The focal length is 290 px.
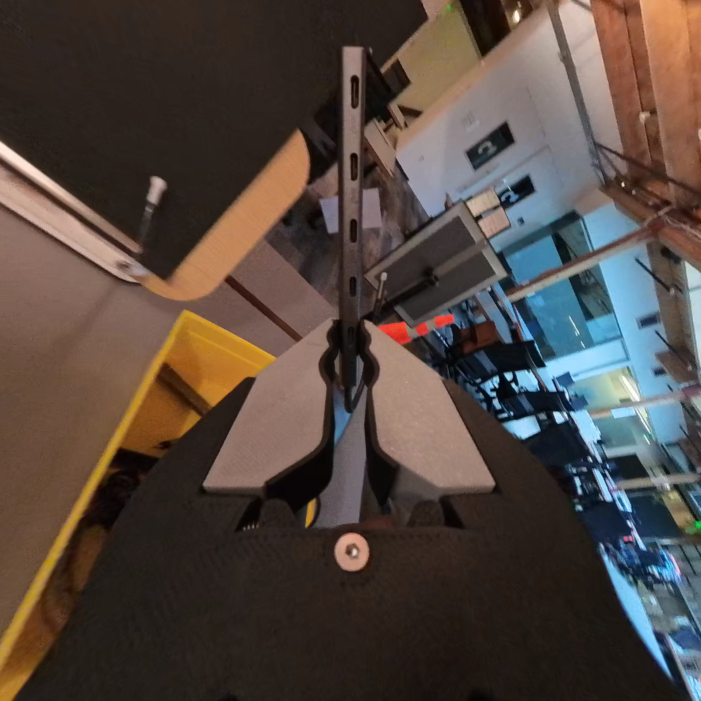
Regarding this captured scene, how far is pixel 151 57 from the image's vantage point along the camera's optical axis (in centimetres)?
25.2

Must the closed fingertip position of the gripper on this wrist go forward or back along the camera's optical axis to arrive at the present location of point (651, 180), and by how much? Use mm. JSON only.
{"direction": "forward", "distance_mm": 4745}

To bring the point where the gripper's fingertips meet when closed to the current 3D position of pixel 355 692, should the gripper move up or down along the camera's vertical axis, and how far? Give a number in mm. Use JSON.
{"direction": "down", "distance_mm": 57}

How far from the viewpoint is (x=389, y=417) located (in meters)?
0.081

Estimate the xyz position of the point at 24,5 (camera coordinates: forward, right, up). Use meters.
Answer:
(0.220, -0.244, 0.259)

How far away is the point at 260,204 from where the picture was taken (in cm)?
32.4

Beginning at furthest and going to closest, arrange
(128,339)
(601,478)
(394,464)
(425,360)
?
1. (601,478)
2. (425,360)
3. (128,339)
4. (394,464)

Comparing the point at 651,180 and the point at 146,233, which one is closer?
the point at 146,233

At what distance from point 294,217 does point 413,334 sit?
4.184ft

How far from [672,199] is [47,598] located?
22.549 ft

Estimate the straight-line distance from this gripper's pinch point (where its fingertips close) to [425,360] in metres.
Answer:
3.034

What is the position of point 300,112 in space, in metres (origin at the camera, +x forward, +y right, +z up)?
(0.302, -0.051, 0.244)

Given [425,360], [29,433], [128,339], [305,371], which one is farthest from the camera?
[425,360]

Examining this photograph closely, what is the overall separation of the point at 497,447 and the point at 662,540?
713.4 cm

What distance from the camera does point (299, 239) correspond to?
2.165 m

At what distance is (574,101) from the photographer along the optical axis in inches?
196.71

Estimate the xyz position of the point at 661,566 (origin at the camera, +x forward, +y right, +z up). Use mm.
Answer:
(4344, 4586, -3189)

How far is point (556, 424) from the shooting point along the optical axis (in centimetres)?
168.4

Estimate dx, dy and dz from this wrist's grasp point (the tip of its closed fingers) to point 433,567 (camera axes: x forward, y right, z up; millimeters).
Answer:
(-105, 14, -50)

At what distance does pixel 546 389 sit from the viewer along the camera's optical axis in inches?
129.28

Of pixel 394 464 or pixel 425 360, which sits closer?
pixel 394 464

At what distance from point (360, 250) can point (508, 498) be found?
0.095 metres

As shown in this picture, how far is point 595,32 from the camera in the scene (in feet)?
14.497

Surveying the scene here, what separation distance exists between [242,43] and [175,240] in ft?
0.626

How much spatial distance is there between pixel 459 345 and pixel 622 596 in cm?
198.9

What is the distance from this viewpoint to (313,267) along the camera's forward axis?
2.157 m
